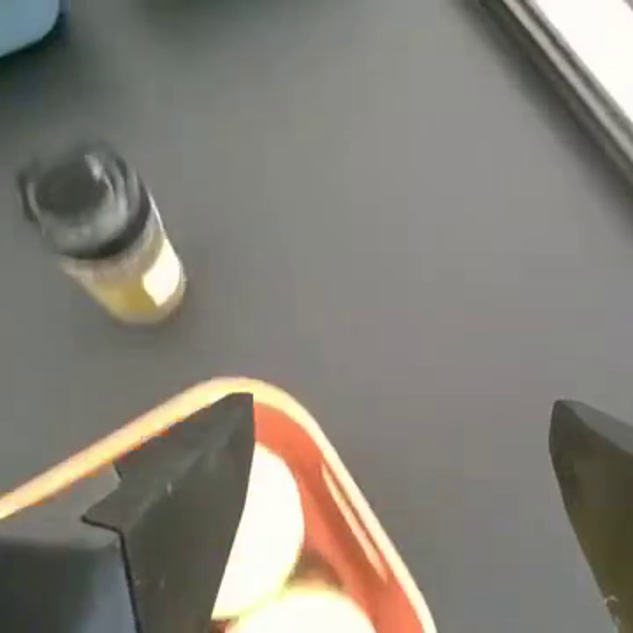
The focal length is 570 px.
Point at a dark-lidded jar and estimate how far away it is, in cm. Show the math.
Pixel: (92, 210)
Edge pixels: (62, 264), (154, 204)
Apparent size = √((154 - 62)² + (264 - 204)²) = 110 px
Actual size ≈ 4.0 cm
Distance = focal length × actual size / apparent size = 570 × 4.0 / 110 = 20.7 cm
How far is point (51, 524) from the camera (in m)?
0.058
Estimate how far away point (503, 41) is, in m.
0.375
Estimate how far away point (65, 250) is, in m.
0.202
